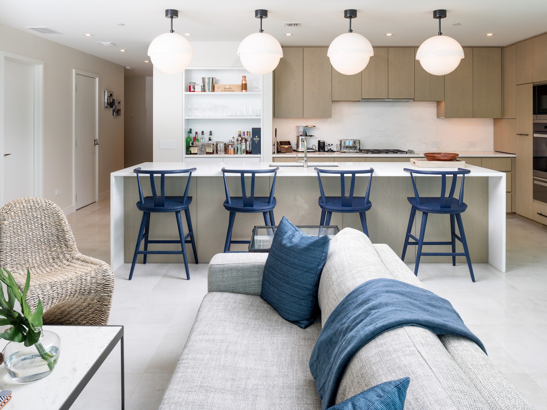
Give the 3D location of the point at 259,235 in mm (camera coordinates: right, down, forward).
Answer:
(-82, 187, 2944)

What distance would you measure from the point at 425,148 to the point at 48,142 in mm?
5044

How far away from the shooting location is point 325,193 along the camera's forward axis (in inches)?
170

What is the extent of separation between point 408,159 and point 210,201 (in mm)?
3040

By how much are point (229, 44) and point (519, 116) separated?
3.81 meters

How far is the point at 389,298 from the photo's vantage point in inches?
51.8

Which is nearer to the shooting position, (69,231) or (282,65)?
(69,231)

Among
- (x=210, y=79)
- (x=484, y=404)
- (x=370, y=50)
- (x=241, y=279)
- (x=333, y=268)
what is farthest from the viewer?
(x=210, y=79)

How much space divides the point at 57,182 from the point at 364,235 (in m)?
5.41

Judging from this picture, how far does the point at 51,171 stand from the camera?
6328 millimetres

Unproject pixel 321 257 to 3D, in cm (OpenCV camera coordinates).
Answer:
(20, 21, 197)

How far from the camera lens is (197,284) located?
150 inches

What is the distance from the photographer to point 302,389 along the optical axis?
1496 millimetres

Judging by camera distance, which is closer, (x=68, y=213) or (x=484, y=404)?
(x=484, y=404)

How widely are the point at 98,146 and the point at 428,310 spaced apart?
7441mm

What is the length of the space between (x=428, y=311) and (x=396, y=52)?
574 cm

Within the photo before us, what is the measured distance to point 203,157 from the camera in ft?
20.6

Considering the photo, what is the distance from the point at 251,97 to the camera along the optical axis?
6376mm

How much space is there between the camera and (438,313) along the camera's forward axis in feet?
4.11

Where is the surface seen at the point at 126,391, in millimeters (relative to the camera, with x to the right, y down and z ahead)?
(-667, 850, 2228)

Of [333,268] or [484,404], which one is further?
[333,268]

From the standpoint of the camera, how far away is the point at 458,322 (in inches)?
48.0

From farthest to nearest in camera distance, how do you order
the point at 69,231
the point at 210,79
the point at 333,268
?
the point at 210,79, the point at 69,231, the point at 333,268
